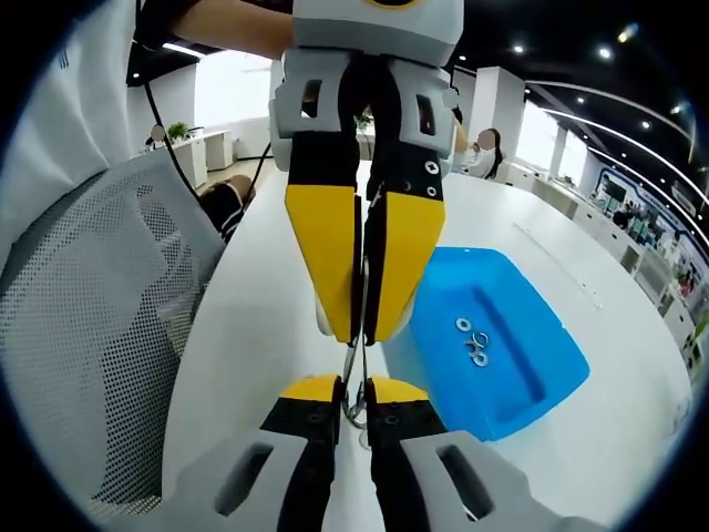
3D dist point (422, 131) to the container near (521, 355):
21.0 cm
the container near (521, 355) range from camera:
17.2 cm
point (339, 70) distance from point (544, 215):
85.6 cm
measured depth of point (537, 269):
30.7 cm
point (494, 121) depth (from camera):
288.4 cm
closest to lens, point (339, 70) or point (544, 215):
Point (339, 70)
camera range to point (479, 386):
15.1 cm
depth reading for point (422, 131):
7.8 cm
